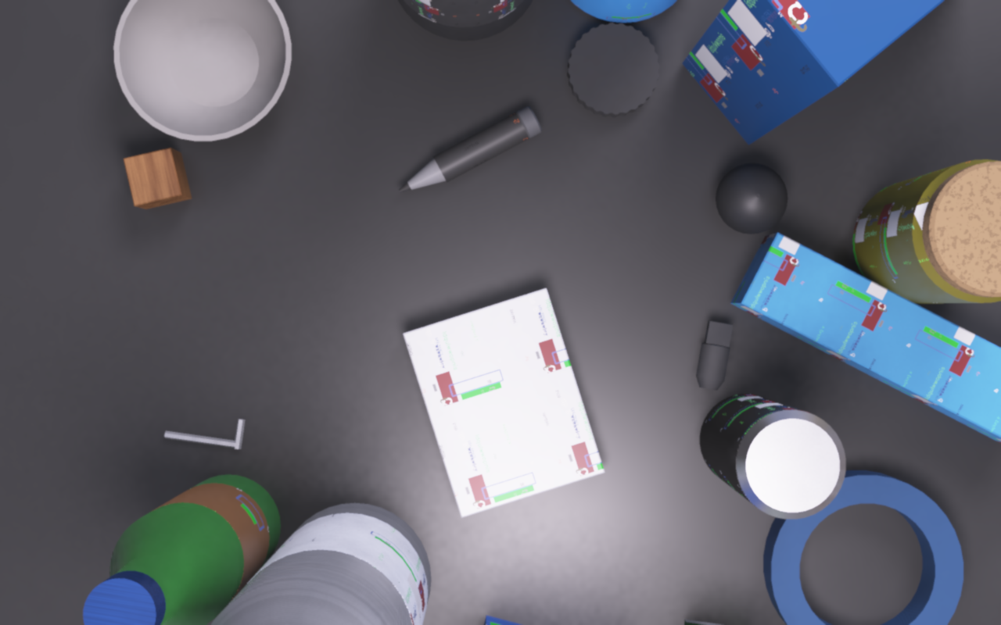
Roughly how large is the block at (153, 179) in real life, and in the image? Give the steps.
True span ≈ 3.1 cm
Edges: (130, 185), (185, 172)
Apparent span = √((185 - 130)² + (185 - 172)²) = 57 px
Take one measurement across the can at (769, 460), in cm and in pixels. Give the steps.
True span ≈ 5.0 cm
Edges: (754, 504), (789, 406)
Apparent span = √((789 - 754)² + (504 - 406)²) = 104 px
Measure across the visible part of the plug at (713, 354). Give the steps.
True span ≈ 3.8 cm
Edges: (708, 388), (719, 322)
Apparent span = √((719 - 708)² + (388 - 322)²) = 67 px
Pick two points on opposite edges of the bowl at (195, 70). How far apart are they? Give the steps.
True span ≈ 9.4 cm
Edges: (116, 70), (288, 70)
Apparent span = 288 - 116 = 172 px
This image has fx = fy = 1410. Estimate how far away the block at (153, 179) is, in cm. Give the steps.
Distance = focal length · true span / apparent span = 1410 · 3.1 / 57 = 76.7 cm
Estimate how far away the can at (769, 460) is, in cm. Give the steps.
Distance = focal length · true span / apparent span = 1410 · 5.0 / 104 = 67.8 cm
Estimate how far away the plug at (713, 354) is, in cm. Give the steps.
Distance = focal length · true span / apparent span = 1410 · 3.8 / 67 = 80.0 cm
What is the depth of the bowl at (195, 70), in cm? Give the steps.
Distance = focal length · true span / apparent span = 1410 · 9.4 / 172 = 77.1 cm
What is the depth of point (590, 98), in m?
0.794
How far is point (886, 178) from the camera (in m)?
0.807
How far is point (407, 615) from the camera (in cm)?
64.3
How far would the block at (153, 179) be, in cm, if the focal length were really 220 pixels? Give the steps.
Distance = focal length · true span / apparent span = 220 · 3.1 / 57 = 12.0 cm
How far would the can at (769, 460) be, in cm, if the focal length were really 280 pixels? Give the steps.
Distance = focal length · true span / apparent span = 280 · 5.0 / 104 = 13.5 cm
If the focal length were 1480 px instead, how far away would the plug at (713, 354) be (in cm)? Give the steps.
Distance = focal length · true span / apparent span = 1480 · 3.8 / 67 = 83.9 cm
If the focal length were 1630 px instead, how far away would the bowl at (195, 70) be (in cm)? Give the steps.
Distance = focal length · true span / apparent span = 1630 · 9.4 / 172 = 89.1 cm
